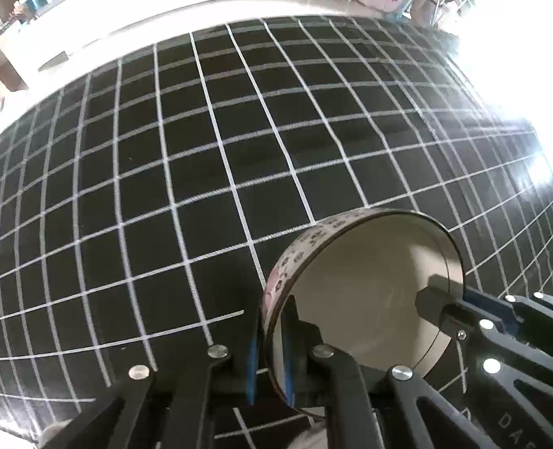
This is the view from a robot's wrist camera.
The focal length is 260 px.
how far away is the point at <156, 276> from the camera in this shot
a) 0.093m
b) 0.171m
b)
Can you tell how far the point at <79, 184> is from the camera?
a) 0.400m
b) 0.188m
b)
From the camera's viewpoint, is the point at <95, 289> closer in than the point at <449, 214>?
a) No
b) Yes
b)
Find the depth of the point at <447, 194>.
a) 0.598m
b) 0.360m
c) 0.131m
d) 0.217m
d)
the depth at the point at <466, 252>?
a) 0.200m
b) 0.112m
a)
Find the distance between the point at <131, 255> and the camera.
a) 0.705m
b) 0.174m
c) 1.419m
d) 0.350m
b)
